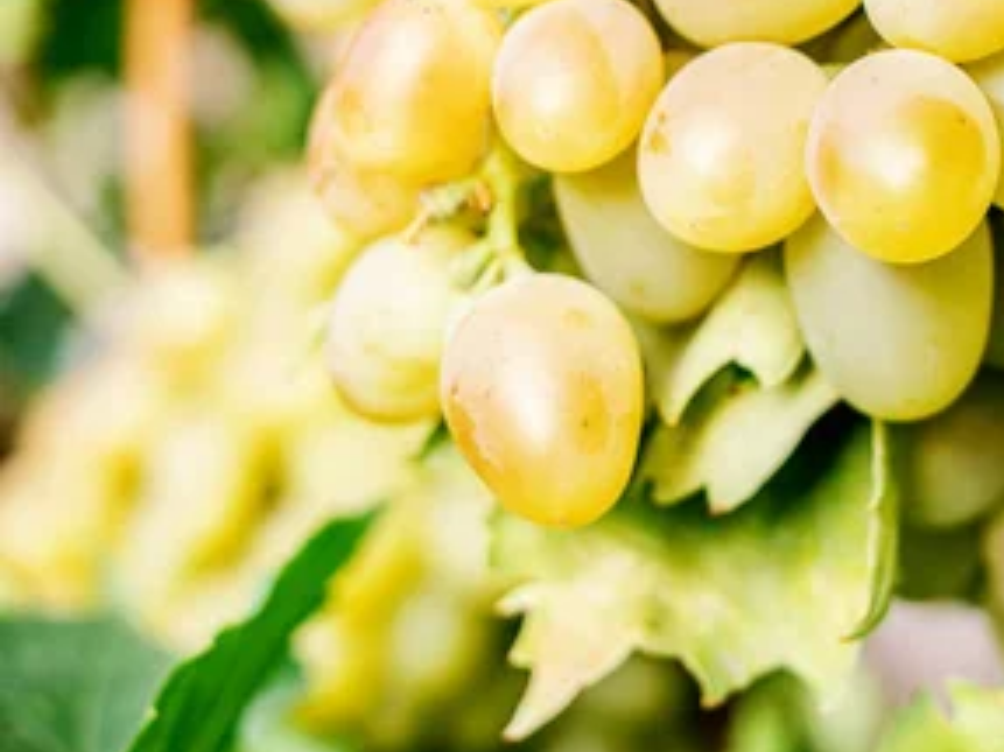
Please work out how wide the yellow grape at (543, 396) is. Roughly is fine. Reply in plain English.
About 2 centimetres across.

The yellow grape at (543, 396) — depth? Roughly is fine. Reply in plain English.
Depth: 27 centimetres.

